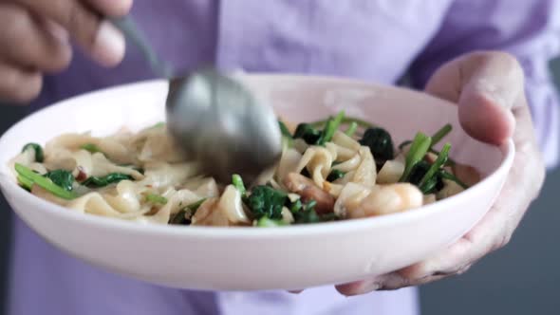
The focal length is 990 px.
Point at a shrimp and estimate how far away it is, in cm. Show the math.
Location: (388, 200)
Opposite edges: (347, 211), (421, 193)
Span in the image = sqrt((421 - 347)^2 + (211 - 193)^2) = 76 px
True span: about 2.9 cm
Depth = focal length * true span / span in the image = 990 * 2.9 / 76 = 37.8 cm
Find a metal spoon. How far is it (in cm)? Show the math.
Location: (214, 118)
Opposite edges: (112, 21), (268, 167)
Span in the image = sqrt((268 - 112)^2 + (167 - 21)^2) = 214 px
True span: about 9.6 cm
Depth = focal length * true span / span in the image = 990 * 9.6 / 214 = 44.4 cm
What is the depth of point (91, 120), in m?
0.51
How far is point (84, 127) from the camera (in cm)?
50.3
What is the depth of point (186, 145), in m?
0.46
